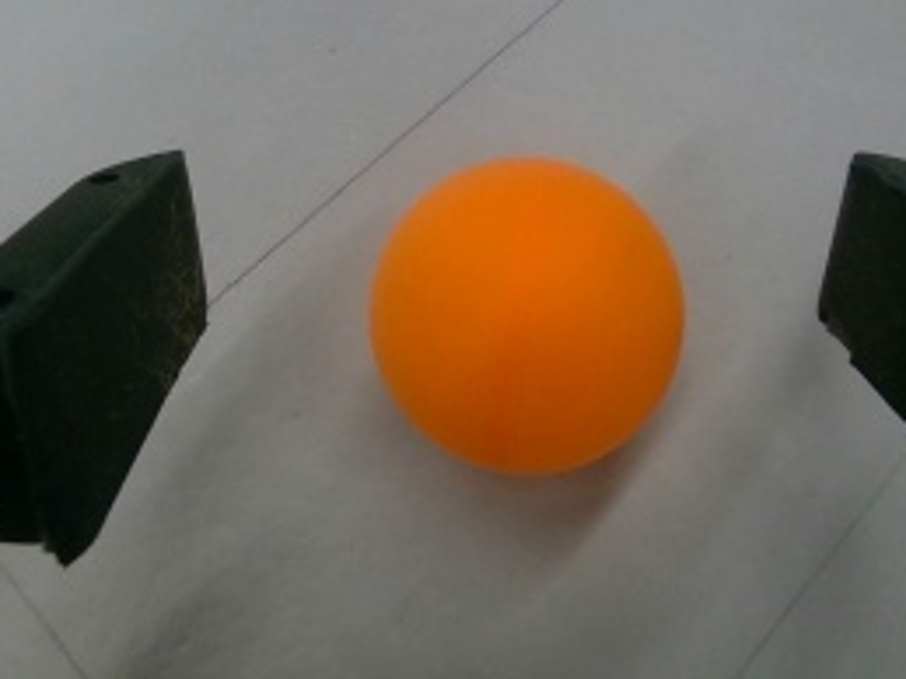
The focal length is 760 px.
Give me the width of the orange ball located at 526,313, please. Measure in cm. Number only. 3.8
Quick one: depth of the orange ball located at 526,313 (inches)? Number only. 3.3
